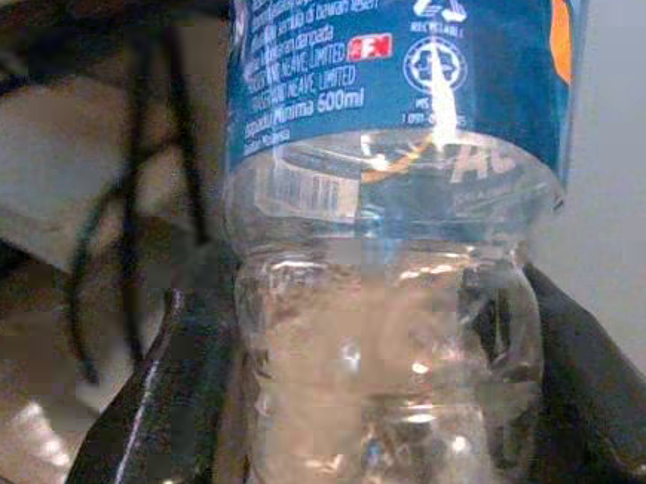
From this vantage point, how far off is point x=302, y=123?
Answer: ~6.9 cm
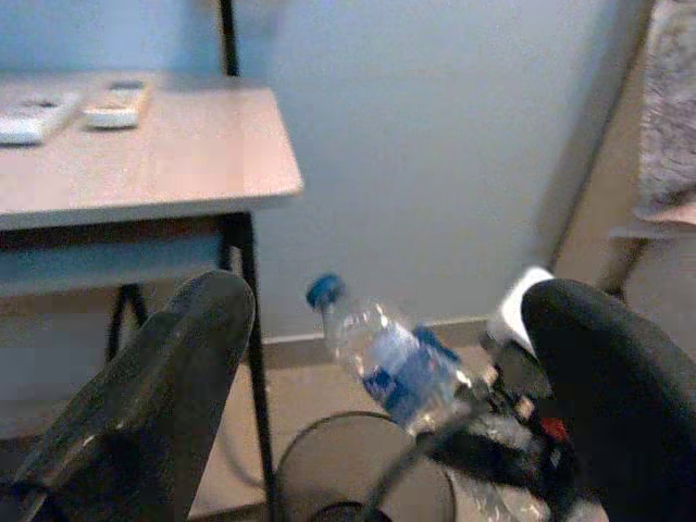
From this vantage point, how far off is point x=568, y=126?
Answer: ~87.9 cm
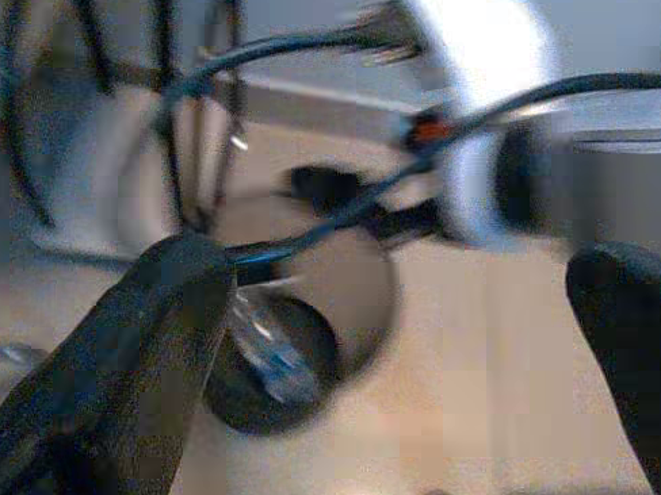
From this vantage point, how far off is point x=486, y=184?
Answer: ~19.7 cm
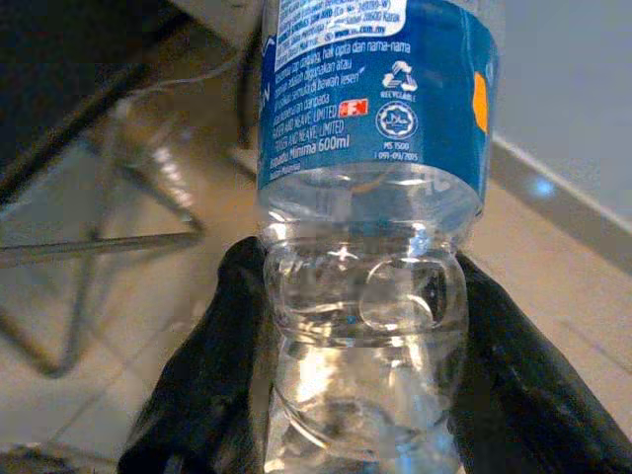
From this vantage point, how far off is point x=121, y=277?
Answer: ~75.7 cm
